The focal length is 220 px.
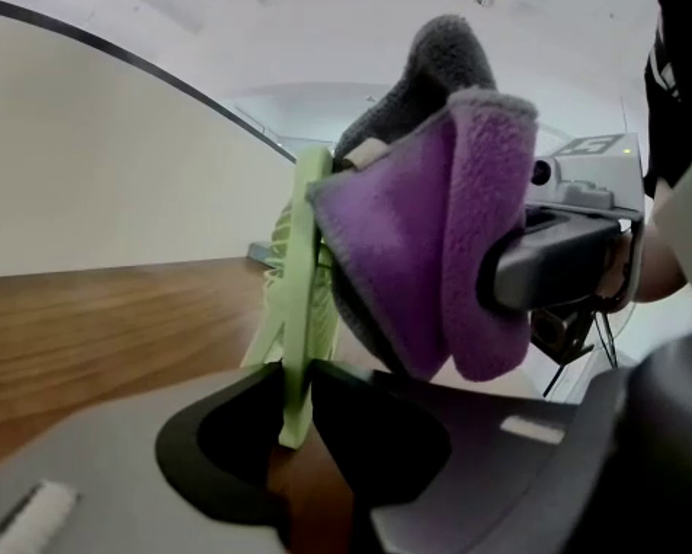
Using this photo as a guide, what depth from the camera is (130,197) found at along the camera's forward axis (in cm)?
17.8

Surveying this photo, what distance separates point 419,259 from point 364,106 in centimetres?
378.5

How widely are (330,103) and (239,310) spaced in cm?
374.1

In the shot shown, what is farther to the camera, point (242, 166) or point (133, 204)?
point (242, 166)

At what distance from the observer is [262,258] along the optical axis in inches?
17.74

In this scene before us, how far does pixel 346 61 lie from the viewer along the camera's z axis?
163.1 cm

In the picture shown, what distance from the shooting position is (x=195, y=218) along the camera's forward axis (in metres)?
0.293

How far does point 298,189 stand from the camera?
6.9 centimetres

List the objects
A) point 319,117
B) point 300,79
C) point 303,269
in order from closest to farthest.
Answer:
point 303,269 < point 300,79 < point 319,117

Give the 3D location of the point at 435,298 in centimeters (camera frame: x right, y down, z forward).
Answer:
(4.0, 1.0, 9.7)

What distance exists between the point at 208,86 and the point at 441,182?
143.32 inches

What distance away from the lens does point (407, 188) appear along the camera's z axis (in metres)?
0.084

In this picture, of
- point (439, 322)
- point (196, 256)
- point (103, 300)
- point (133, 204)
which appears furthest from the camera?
point (196, 256)

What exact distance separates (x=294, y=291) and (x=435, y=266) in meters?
0.058

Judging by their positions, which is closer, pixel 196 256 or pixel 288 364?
pixel 288 364

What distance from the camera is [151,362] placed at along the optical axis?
0.117m

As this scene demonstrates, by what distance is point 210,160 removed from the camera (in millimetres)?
277

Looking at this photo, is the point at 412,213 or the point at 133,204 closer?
the point at 412,213

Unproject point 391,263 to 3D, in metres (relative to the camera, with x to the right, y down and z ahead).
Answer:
(0.019, -0.005, 0.090)

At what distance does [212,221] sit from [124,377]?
30.7 centimetres

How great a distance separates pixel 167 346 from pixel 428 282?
0.624ft

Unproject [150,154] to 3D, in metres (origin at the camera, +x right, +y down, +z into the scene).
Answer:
(-0.242, -0.155, 0.183)

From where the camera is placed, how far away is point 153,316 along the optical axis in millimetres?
158
